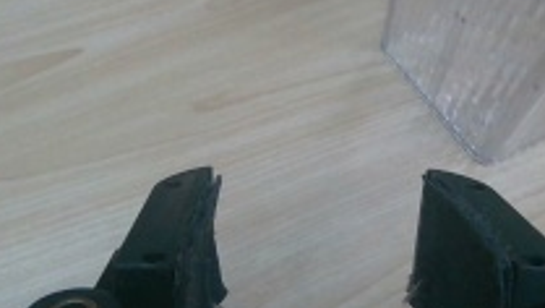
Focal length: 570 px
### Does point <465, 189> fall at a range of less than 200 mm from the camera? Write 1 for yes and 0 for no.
1

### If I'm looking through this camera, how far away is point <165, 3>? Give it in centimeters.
The camera is 28.4 cm from point <165, 3>.

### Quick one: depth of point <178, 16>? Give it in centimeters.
The depth is 28.0 cm.

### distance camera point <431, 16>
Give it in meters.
It's about 0.229 m away.

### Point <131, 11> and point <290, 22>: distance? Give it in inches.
Best guess: 3.0 in.

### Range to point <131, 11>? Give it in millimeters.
280 mm.

